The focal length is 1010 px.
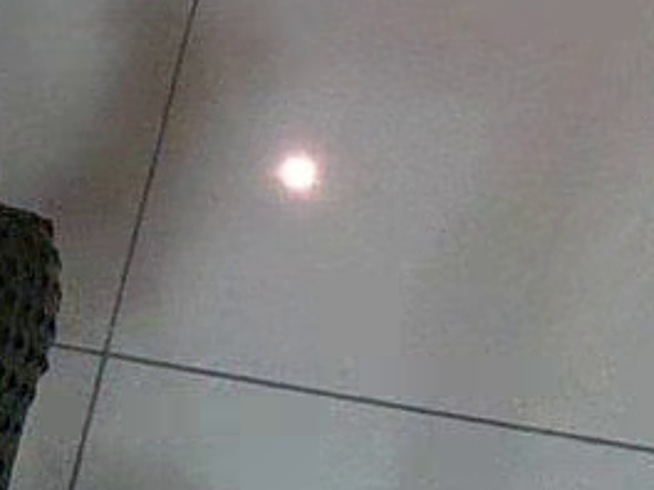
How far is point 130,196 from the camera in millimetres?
684

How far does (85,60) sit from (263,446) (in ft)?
1.000

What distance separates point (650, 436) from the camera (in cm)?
62.5

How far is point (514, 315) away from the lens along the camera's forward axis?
0.652 meters

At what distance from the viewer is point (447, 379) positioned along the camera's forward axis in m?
0.641

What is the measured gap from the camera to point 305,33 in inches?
28.17

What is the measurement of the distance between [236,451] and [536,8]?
0.374 m

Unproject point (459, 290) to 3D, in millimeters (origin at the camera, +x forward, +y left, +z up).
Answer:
(658, -86, -29)

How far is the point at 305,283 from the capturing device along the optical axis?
0.662 meters

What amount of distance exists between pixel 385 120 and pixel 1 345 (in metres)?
0.618

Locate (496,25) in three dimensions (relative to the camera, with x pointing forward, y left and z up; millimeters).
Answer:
(710, -123, 160)

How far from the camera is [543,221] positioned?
0.668 meters

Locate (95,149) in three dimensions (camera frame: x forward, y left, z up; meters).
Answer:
(0.694, 0.163, 0.068)

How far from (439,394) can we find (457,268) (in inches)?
3.29

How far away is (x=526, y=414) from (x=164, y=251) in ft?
0.845

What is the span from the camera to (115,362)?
0.649 metres

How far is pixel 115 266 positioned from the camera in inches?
26.30

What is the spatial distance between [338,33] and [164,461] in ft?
1.049
